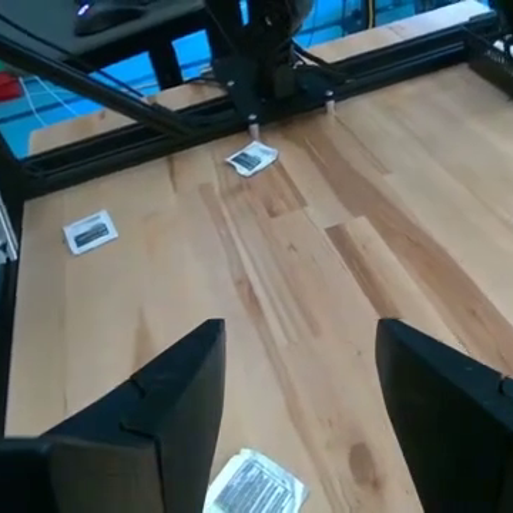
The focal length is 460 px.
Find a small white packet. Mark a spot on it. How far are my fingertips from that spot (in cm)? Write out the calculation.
Where the fingertips would meet: at (307, 336), depth ~ 10.9 cm
Small white packet: at (91, 232), depth ~ 51.0 cm
Forward = object depth - fingertip depth = 51.0 - 10.9 = 40.1 cm
Right of the fingertips ~ -19.9 cm
Down from the fingertips ~ -4.6 cm
Straight-line distance = sqrt(forward**2 + right**2 + down**2) = sqrt(40.1**2 + (-19.9)**2 + (-4.6)**2) = 45.0 cm
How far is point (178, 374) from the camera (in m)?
0.076
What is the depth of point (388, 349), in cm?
9.7
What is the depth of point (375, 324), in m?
0.376
